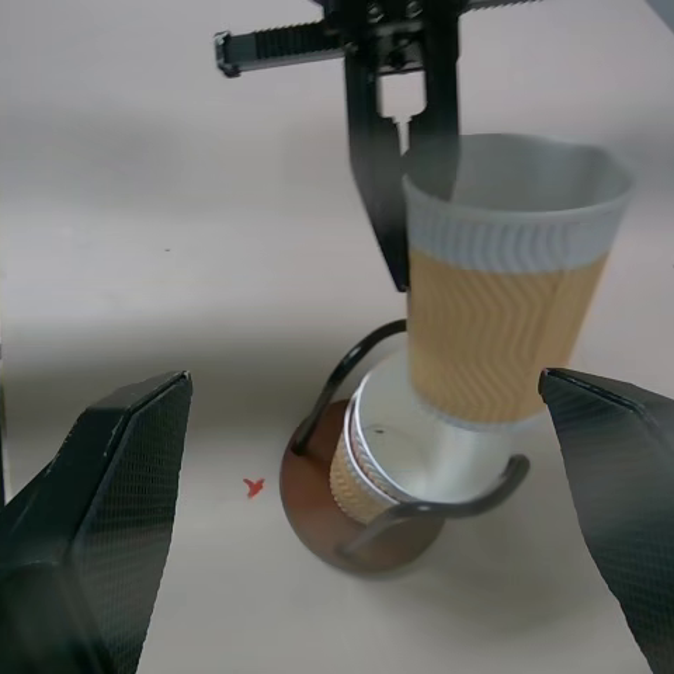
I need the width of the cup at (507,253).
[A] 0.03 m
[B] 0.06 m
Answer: [B]
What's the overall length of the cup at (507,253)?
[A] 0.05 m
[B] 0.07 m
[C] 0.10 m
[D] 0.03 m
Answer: [C]
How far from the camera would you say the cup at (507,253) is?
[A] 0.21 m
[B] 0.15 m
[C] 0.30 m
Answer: [B]
